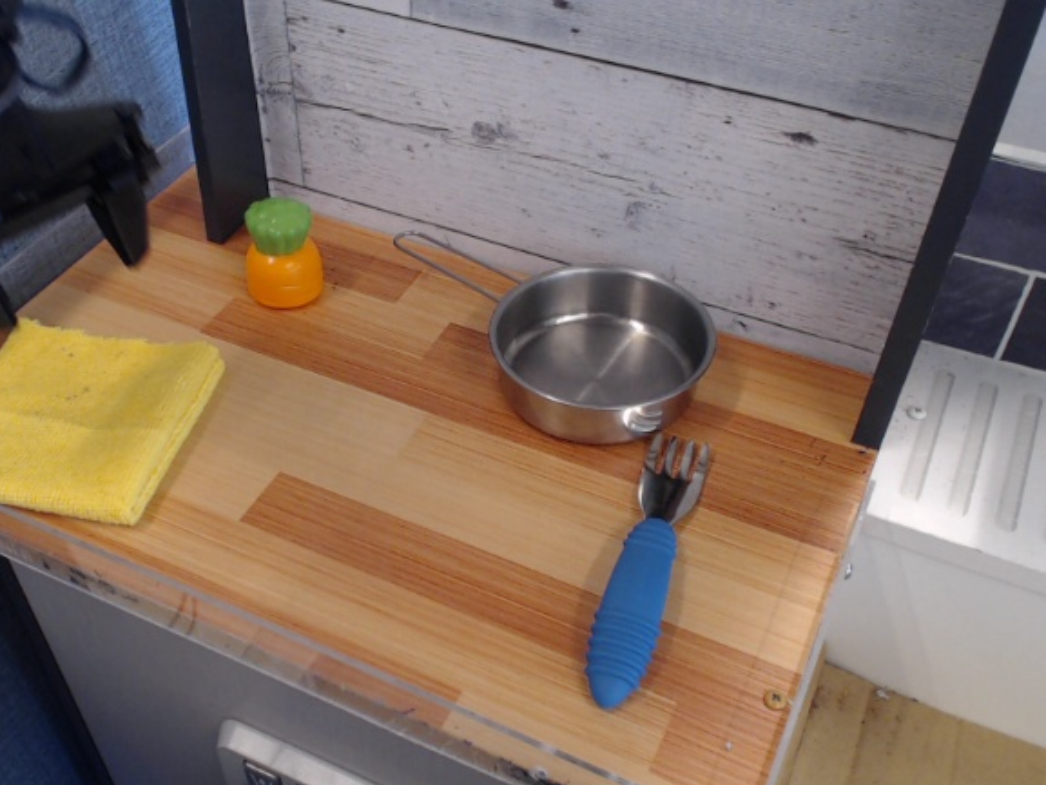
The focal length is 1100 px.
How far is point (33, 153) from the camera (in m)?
0.371
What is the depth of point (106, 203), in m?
0.409
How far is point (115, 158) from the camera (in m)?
0.405
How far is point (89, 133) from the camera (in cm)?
39.2
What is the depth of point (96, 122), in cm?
39.5
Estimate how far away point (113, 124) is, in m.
0.394
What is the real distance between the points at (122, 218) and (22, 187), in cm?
4.4
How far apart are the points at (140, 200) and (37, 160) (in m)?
0.048
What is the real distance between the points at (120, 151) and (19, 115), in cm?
5.8
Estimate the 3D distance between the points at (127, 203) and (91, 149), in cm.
2.8
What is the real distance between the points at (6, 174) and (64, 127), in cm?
3.3
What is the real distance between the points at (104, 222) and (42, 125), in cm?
5.6
